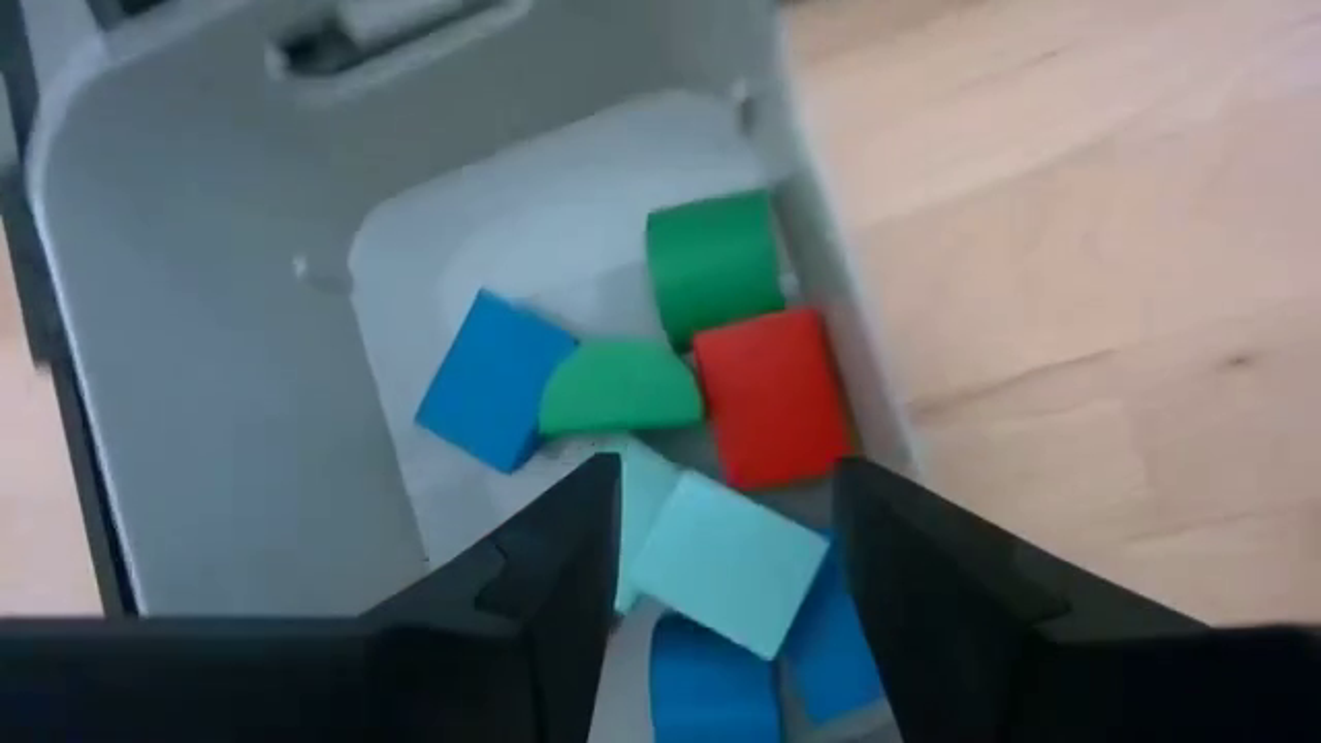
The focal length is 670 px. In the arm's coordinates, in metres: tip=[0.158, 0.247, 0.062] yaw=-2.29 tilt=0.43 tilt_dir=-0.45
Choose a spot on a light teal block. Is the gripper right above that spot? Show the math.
Light teal block: at (727, 583)
Going straight down, the gripper lands at: (734, 475)
Gap right in the picture ≈ -0.001 m
Gap up in the picture ≈ -0.023 m
Picture right, in the arm's axes = (cos(yaw), sin(yaw)) = (cos(-2.29), sin(-2.29)) = (-0.659, -0.752)
Picture up, in the arm's axes = (-sin(yaw), cos(yaw)) = (0.752, -0.659)
Move = gap right × picture right + gap up × picture up = -0.001 × (-0.659, -0.752) + (-0.023) × (0.752, -0.659) = (-0.017, 0.016) m
Goal = tip + move = (0.158, 0.247) + (-0.017, 0.016) = (0.141, 0.263) m
Length of the move = √((-0.017)² + 0.016²) = 0.023 m
Lined up (within 0.02 m)? 0.023 ≥ 0.02, so no
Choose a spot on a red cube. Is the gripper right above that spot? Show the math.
Red cube: at (770, 395)
Going straight down, the gripper lands at: (734, 475)
Gap right in the picture ≈ 0.008 m
Gap up in the picture ≈ 0.018 m
Picture right, in the arm's axes = (cos(yaw), sin(yaw)) = (cos(-2.29), sin(-2.29)) = (-0.659, -0.752)
Picture up, in the arm's axes = (-sin(yaw), cos(yaw)) = (0.752, -0.659)
Move = gap right × picture right + gap up × picture up = 0.008 × (-0.659, -0.752) + 0.018 × (0.752, -0.659) = (0.008, -0.018) m
Goal = tip + move = (0.158, 0.247) + (0.008, -0.018) = (0.166, 0.229) m
Length of the move = √(0.008² + (-0.018)²) = 0.01970 m
Lined up (within 0.02 m)? 0.01970 < 0.02, so yes
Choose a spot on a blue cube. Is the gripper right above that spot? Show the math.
Blue cube: at (490, 380)
Going straight down, the gripper lands at: (734, 475)
Gap right in the picture ≈ -0.059 m
Gap up in the picture ≈ 0.022 m
Picture right, in the arm's axes = (cos(yaw), sin(yaw)) = (cos(-2.29), sin(-2.29)) = (-0.659, -0.752)
Picture up, in the arm's axes = (-sin(yaw), cos(yaw)) = (0.752, -0.659)
Move = gap right × picture right + gap up × picture up = -0.059 × (-0.659, -0.752) + 0.022 × (0.752, -0.659) = (0.055, 0.030) m
Goal = tip + move = (0.158, 0.247) + (0.055, 0.030) = (0.213, 0.277) m
Length of the move = √(0.055² + 0.030²) = 0.063 m
Lined up (within 0.02 m)? 0.063 ≥ 0.02, so no
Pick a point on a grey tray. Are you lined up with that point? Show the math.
Grey tray: at (226, 312)
Going straight down, the gripper lands at: (734, 475)
Gap right in the picture ≈ -0.115 m
Gap up in the picture ≈ 0.037 m
Picture right, in the arm's axes = (cos(yaw), sin(yaw)) = (cos(-2.29), sin(-2.29)) = (-0.659, -0.752)
Picture up, in the arm's axes = (-sin(yaw), cos(yaw)) = (0.752, -0.659)
Move = gap right × picture right + gap up × picture up = -0.115 × (-0.659, -0.752) + 0.037 × (0.752, -0.659) = (0.104, 0.062) m
Goal = tip + move = (0.158, 0.247) + (0.104, 0.062) = (0.262, 0.309) m
Length of the move = √(0.104² + 0.062²) = 0.121 m
Lined up (within 0.02 m)? 0.121 ≥ 0.02, so no
